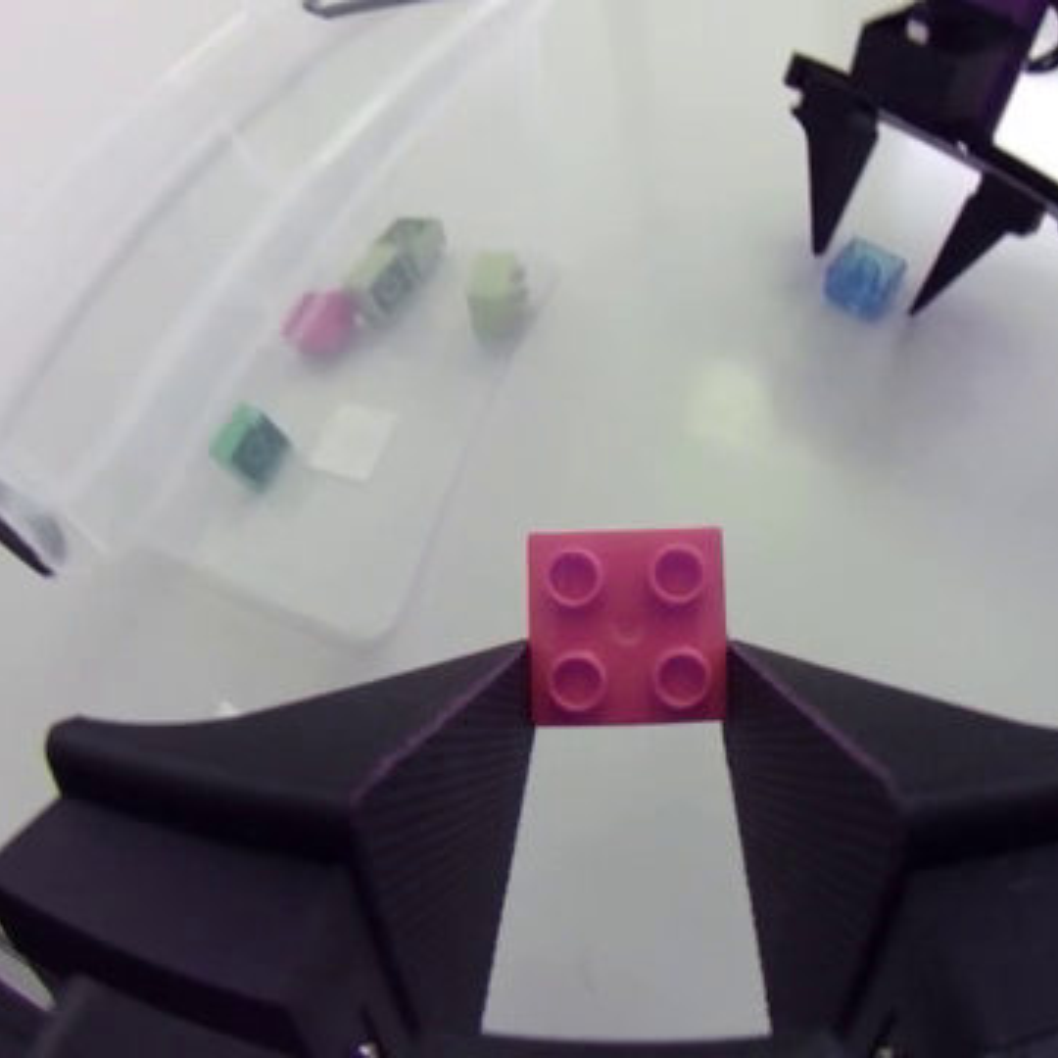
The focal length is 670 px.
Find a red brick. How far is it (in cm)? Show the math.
Location: (630, 624)
Endpoints: (527, 629), (724, 624)
Size in pixels = √((724 - 527)² + (629 - 624)²) = 197 px
Actual size ≈ 3.3 cm
Distance from the camera = focal length × actual size / size in pixels = 670 × 3.3 / 197 = 11.2 cm
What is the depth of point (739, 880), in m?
0.205
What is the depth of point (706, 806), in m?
0.220
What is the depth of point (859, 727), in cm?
5.9
